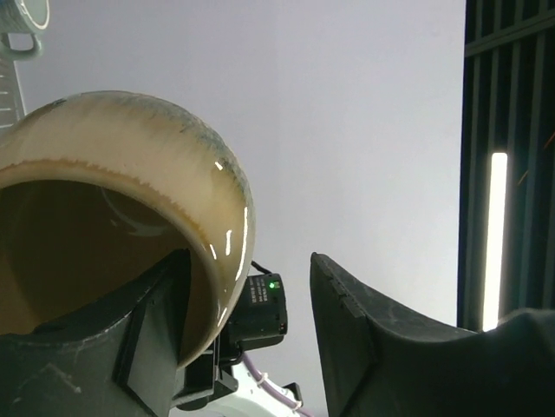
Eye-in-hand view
what's the real distance point <109, 362> to point <485, 135>
Give it in millimetres.
2395 mm
I'd like the distance from the camera to point <153, 262>. Give it in millimetres.
174 mm
how far apart point <219, 99> and point <475, 88>
Give it in millimetres.
1909 mm
dist point <392, 314> to point <117, 252>? Give it in millimetres.
131 mm
From this vantage point, how far off is point <219, 99>? Give it in millimetres.
740 mm
Compute the depth of point <475, 88> in camera coordinates. Give it in millimetres.
2143 mm
Is point <392, 314> out past 35 mm from the camera?
yes
Are the camera and point <109, 362> separated by more than 30 mm?
yes
